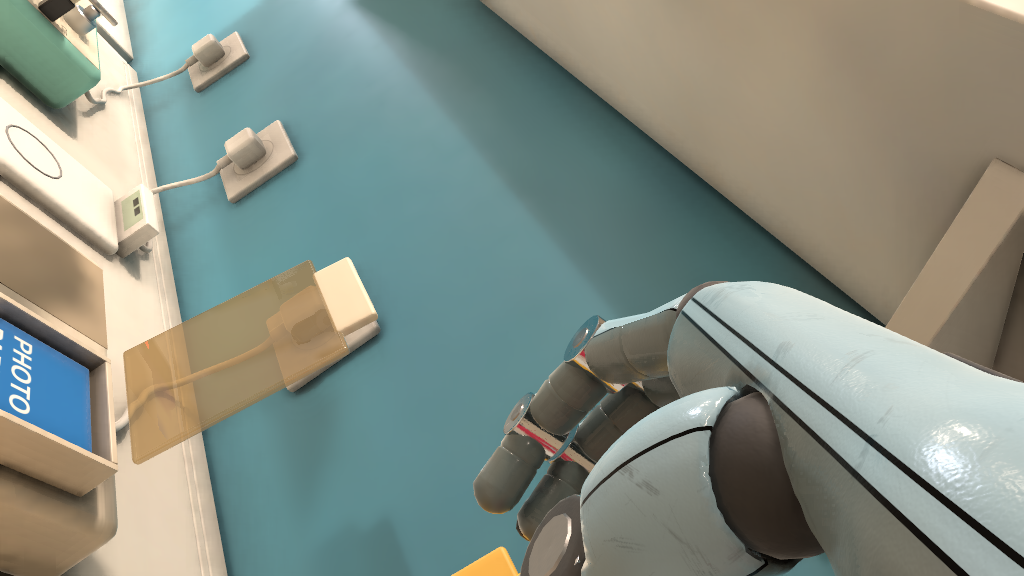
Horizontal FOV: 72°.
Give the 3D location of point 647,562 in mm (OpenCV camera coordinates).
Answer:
(21, 43, 110)

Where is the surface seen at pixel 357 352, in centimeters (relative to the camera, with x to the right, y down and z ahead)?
(-11.8, 4.9, 53.7)

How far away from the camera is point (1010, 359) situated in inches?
11.98

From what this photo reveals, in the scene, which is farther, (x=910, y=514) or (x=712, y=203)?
(x=712, y=203)

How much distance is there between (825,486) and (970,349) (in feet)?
0.854

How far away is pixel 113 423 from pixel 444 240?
29.2 cm

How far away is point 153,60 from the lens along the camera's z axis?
104.5cm

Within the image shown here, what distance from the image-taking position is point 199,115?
87.9cm

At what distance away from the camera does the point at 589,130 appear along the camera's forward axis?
58.2 cm

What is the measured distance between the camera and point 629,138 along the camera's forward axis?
0.558m

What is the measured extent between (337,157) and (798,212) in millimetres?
464

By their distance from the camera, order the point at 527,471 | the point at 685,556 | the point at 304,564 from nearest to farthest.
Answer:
the point at 685,556 → the point at 527,471 → the point at 304,564

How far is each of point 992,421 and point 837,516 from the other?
0.063 ft

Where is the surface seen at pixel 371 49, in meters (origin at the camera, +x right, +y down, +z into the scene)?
(-0.161, -0.274, 0.806)

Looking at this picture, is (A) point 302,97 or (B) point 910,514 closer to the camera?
(B) point 910,514

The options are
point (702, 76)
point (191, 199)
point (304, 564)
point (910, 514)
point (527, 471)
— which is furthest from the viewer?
point (191, 199)

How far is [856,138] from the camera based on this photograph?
30.5cm

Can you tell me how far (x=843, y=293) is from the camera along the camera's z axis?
0.413 meters

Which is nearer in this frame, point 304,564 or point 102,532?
point 102,532

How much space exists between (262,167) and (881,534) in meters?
0.740

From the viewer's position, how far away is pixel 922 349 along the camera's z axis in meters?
0.094

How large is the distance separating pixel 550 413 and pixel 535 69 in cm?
51.1

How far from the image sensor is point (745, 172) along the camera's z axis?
1.406ft
